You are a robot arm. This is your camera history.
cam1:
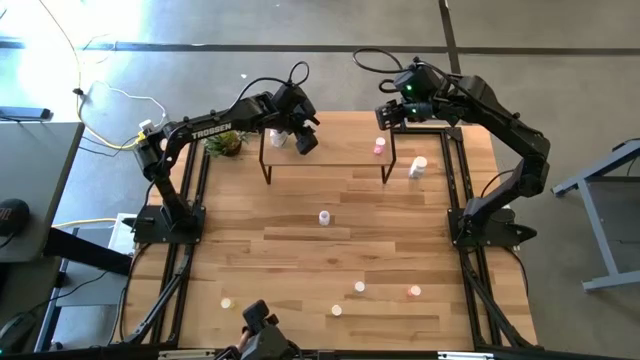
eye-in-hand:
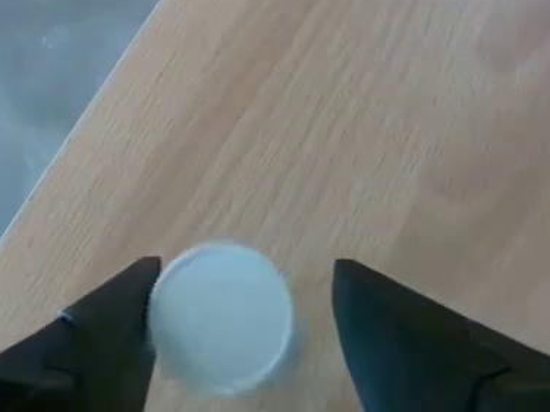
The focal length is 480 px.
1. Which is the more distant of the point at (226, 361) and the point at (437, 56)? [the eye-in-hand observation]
The point at (437, 56)
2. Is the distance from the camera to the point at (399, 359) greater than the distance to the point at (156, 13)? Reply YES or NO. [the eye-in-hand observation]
NO
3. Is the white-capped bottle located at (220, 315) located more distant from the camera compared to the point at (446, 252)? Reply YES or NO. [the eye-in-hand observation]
NO
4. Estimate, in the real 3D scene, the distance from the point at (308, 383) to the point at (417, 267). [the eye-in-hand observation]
Roughly 4.7 cm
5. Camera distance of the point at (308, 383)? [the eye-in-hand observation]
Roughly 13.6 cm
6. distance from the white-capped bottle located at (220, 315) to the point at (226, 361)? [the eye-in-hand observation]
Roughly 0.7 cm
